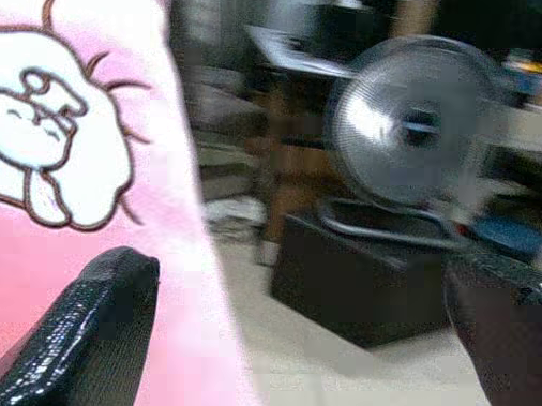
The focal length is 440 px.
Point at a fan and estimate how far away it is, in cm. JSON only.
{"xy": [404, 119], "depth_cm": 108.9}
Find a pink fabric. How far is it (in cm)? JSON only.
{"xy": [28, 201], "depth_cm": 16.8}
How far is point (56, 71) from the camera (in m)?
0.171
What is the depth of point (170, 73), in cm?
20.3
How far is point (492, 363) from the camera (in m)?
0.089
